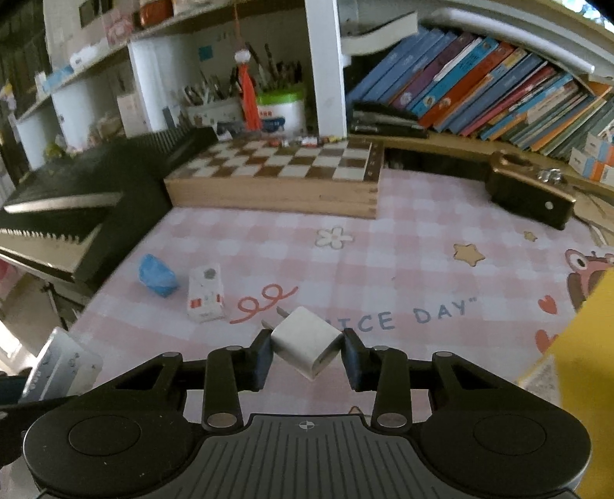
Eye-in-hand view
> Compare the small white box at [205, 294] with the white charger plug at [307, 340]: which one is closer to the camera?
The white charger plug.
> Distance from camera to pixel [381, 298]: does it exceed 7 inches?
Yes.
> From the camera's point of view, is pixel [168, 294] more than 4.6 inches away?
Yes.
> What is the distance between the camera and pixel [90, 243] (inches)?
12.5 inches.
